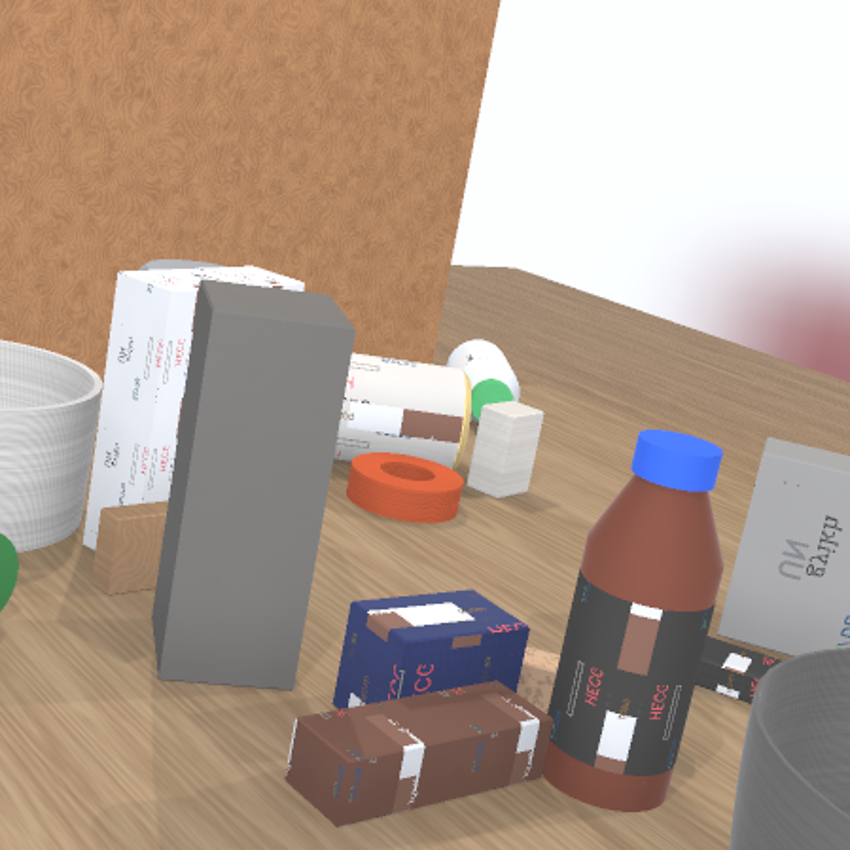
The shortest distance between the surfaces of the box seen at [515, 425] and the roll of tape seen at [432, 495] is 0.033 m.
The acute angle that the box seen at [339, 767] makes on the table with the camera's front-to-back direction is 48°.
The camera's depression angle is 15°.
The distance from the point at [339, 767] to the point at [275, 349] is 0.155 m.
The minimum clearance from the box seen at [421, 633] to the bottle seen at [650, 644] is 0.017 m.
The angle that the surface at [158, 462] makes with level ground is 90°.
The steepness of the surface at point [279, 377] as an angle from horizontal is 90°.
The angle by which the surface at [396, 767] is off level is 90°.
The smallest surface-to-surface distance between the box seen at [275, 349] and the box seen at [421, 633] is 0.017 m.
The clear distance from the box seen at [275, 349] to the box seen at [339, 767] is 0.057 m.
